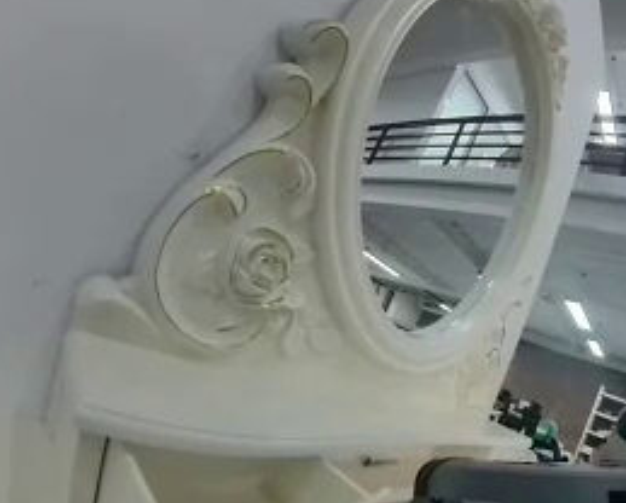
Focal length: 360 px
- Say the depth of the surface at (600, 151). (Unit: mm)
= 3074
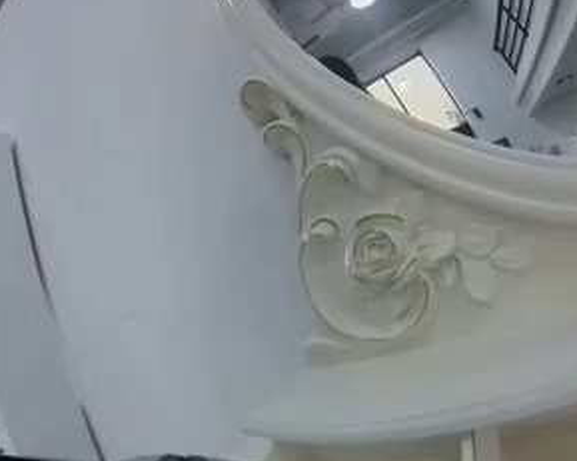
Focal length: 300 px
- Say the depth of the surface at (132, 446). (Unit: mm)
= 539
